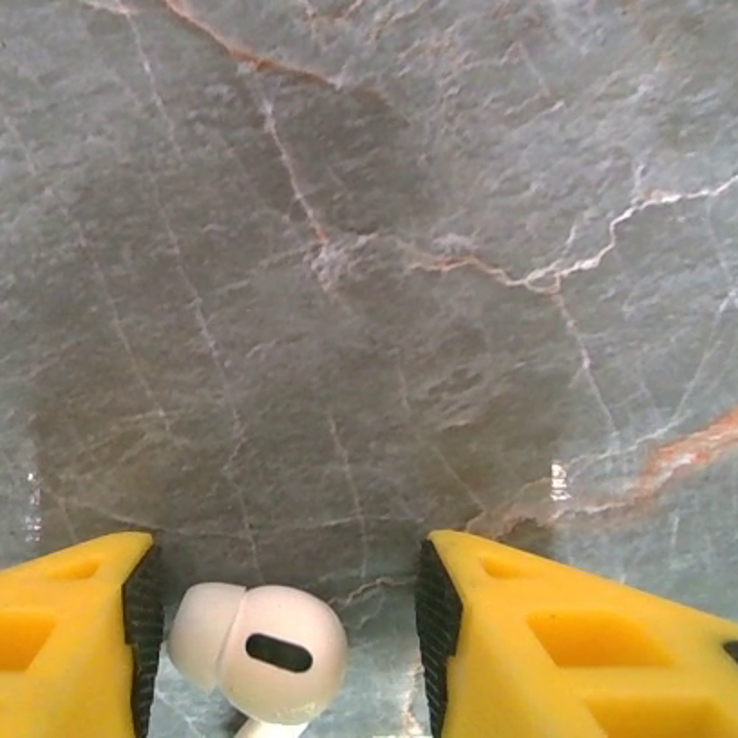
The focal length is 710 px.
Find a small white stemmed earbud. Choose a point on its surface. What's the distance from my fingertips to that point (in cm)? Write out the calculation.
Where the fingertips would meet: pixel (292, 563), depth ~ 9.3 cm
Small white stemmed earbud: pixel (268, 646), depth ~ 8.3 cm
Ahead = object depth - fingertip depth = 8.3 - 9.3 = -1.0 cm
Right of the fingertips ~ -0.3 cm
Down from the fingertips ~ 0.6 cm
Straight-line distance = sqrt(ahead**2 + right**2 + down**2) = sqrt((-1.0)**2 + (-0.3)**2 + 0.6**2) = 1.2 cm
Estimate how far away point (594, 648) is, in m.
0.071
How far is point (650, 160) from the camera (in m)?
0.081
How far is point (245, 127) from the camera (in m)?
0.081
